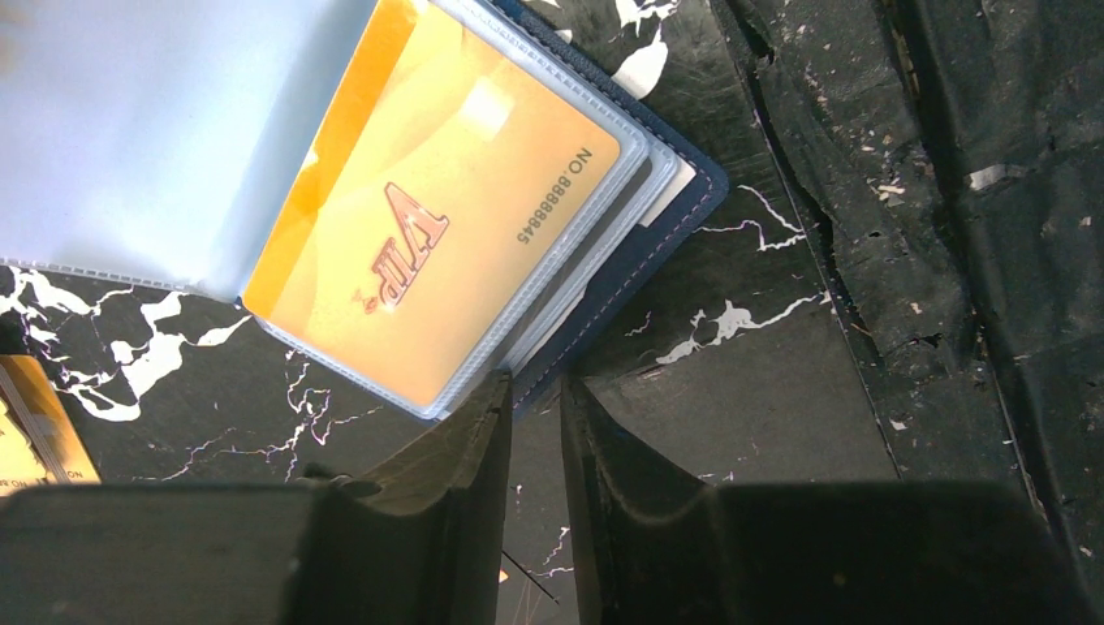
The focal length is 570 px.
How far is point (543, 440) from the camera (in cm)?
16.5
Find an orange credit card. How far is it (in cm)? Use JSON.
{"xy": [457, 163], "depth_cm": 11.8}
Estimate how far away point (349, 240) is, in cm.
12.8
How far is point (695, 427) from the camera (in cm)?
15.7
